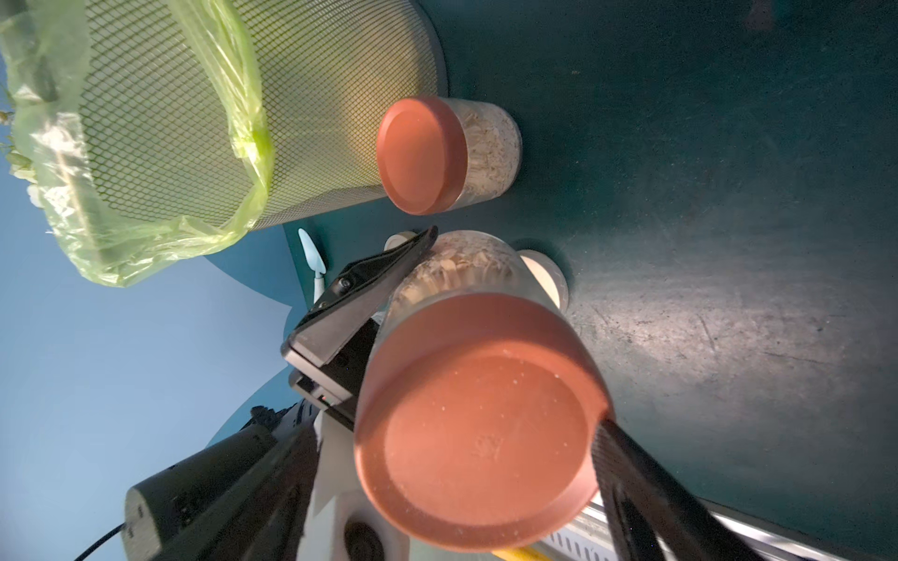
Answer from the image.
**Question:** Would a camera move just long enough to touch the standing jar at 485,151 be too short to touch the orange lid at 480,427?
**Answer:** no

**Question:** Which of the oatmeal at 457,265 or the standing jar at 485,151 could a straight wire from the camera reach only using the longer length?
**Answer:** the standing jar

